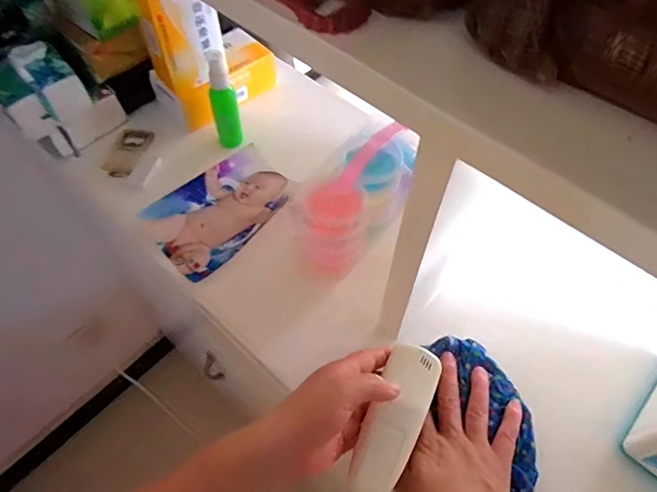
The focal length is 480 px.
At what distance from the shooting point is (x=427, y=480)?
389 mm

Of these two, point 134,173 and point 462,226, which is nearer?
point 462,226

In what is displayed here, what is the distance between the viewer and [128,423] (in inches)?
52.47

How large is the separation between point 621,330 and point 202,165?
528mm

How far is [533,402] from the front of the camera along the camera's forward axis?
1.540ft

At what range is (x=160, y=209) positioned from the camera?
1.844 ft

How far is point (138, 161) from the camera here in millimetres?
624

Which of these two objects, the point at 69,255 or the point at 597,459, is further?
the point at 69,255

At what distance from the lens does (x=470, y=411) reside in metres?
0.437

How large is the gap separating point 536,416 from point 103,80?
652 mm

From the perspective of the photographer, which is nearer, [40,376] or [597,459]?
[597,459]

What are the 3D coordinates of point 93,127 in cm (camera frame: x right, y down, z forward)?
(-30.7, -15.3, 62.3)

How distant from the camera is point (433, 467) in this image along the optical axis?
0.392 meters

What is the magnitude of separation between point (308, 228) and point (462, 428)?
239mm

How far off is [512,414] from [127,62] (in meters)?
0.621

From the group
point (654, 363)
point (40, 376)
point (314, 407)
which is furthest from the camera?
point (40, 376)

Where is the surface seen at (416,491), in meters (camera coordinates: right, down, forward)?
(0.072, 0.201, 0.391)

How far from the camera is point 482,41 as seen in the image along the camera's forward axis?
0.276 metres

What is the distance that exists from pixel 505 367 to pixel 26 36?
0.661 metres

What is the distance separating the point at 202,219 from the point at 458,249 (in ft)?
0.991

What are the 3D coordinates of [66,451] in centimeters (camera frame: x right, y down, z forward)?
(-69.3, 54.2, 125.5)

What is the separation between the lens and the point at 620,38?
0.761 ft

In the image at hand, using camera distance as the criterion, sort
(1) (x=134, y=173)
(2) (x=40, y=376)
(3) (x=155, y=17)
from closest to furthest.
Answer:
(3) (x=155, y=17) < (1) (x=134, y=173) < (2) (x=40, y=376)
